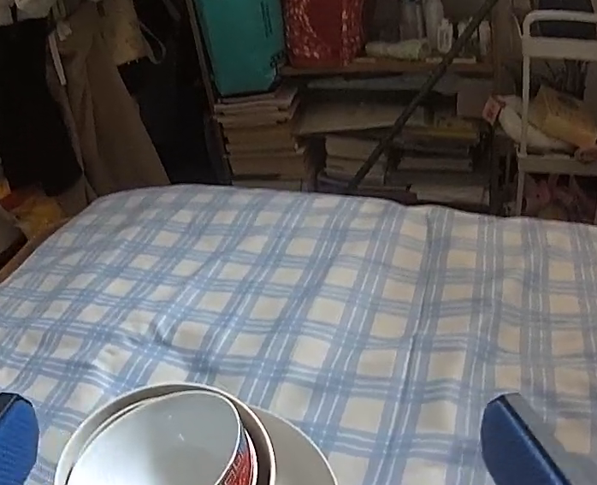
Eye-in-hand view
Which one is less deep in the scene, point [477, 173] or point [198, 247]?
point [198, 247]
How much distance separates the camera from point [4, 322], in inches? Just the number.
21.1
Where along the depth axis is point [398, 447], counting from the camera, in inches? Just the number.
13.9
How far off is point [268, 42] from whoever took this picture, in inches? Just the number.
42.8
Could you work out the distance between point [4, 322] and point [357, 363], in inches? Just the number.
15.7
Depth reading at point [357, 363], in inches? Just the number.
16.9
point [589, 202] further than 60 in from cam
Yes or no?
No.
